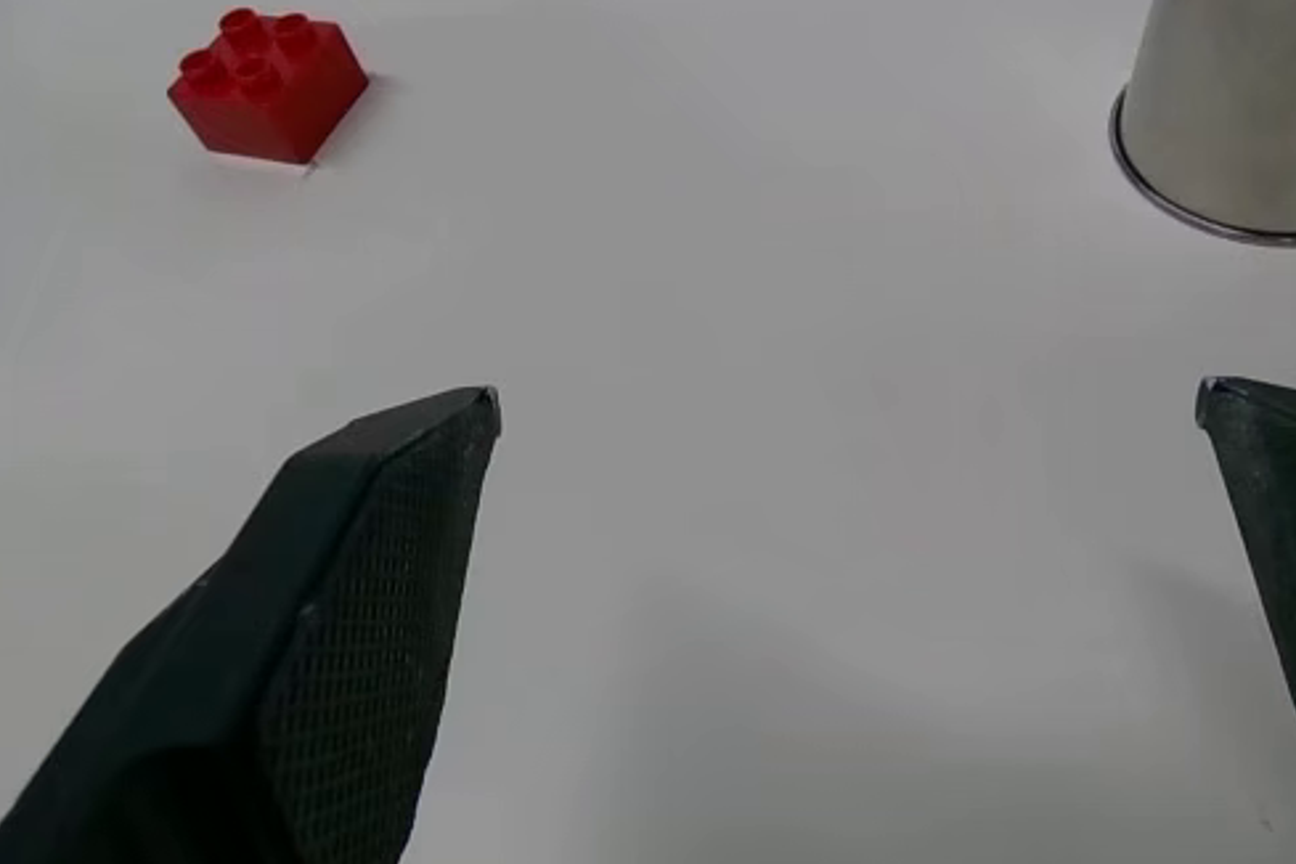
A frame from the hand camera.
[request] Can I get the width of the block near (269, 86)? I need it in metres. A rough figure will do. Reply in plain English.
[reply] I'd say 0.03 metres.
